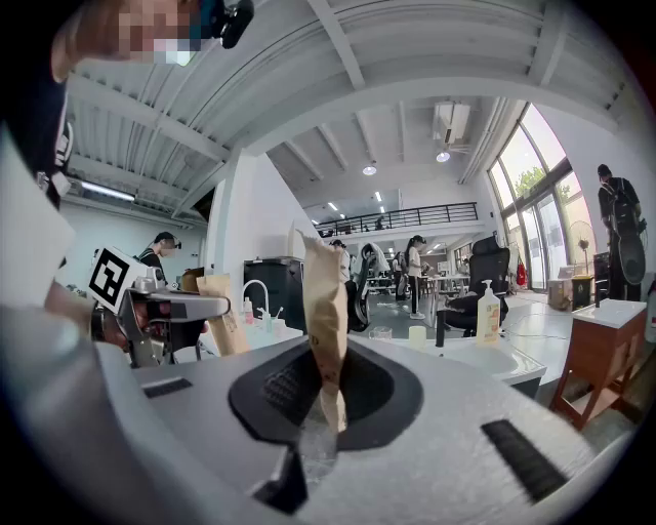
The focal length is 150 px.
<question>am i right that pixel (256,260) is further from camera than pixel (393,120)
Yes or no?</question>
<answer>No.</answer>
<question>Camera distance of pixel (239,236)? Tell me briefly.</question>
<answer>146 centimeters, roughly.</answer>
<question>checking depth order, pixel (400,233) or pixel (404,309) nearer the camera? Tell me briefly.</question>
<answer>Pretty sure it's pixel (404,309).</answer>
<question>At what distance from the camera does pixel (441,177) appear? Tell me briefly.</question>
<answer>That's 510 centimeters.</answer>
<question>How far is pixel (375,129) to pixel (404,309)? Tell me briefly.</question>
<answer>I get 583 centimeters.</answer>
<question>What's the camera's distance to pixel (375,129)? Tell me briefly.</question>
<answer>Pixel (375,129) sits about 437 centimeters away.</answer>
